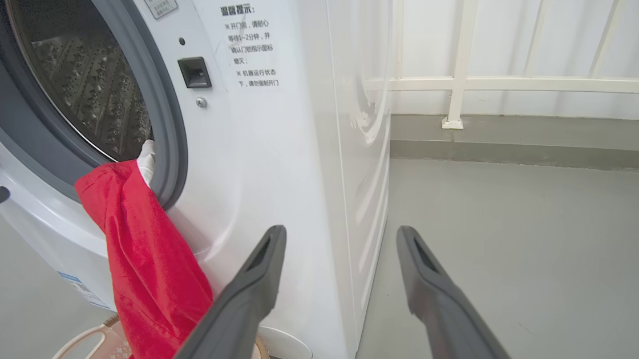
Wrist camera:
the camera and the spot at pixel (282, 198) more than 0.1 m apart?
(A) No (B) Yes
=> B
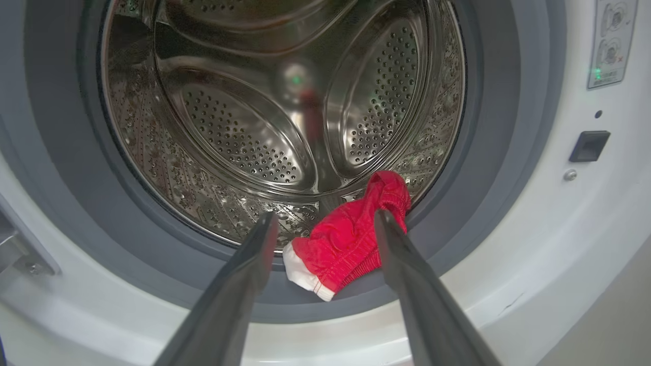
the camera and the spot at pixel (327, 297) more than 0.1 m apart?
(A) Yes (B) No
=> A
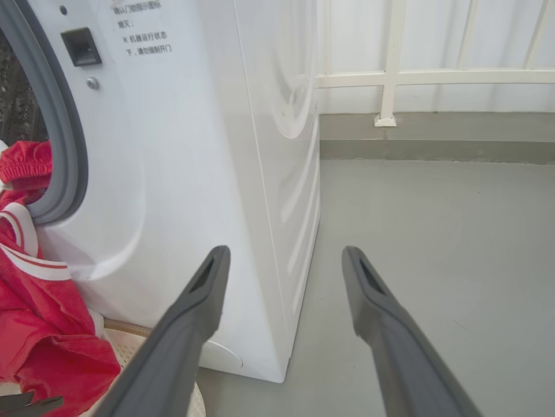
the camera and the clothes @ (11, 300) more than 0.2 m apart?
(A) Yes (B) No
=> A
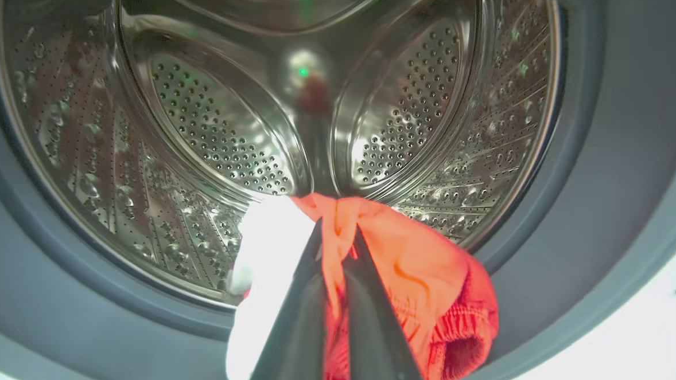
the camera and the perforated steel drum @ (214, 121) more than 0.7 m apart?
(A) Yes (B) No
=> B
